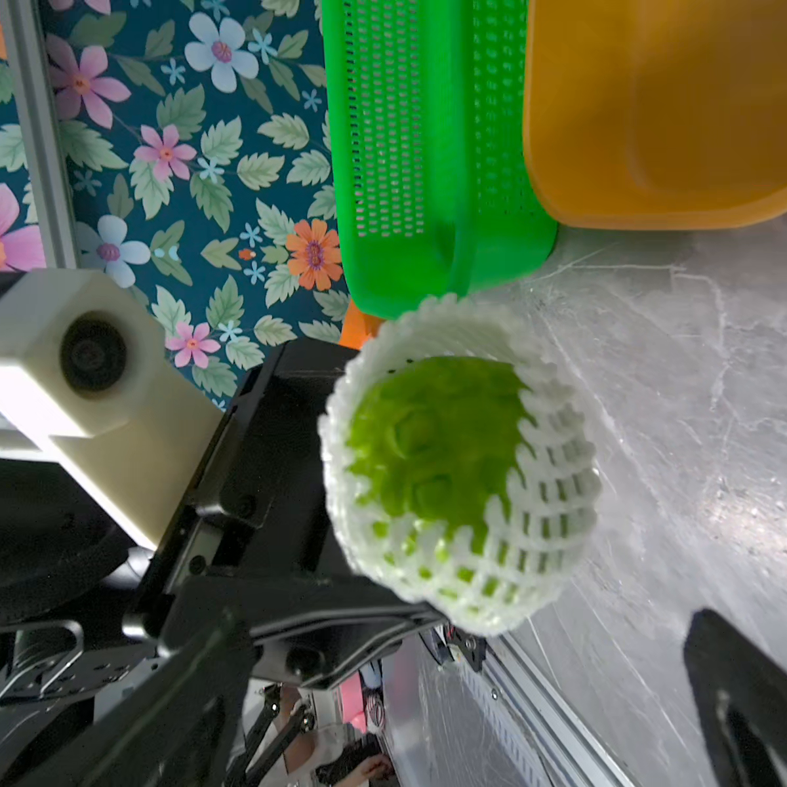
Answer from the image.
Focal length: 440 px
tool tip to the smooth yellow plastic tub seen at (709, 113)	238mm
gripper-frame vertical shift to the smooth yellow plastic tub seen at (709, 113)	101mm up
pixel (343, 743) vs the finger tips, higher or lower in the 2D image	lower
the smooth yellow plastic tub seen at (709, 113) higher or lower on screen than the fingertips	higher
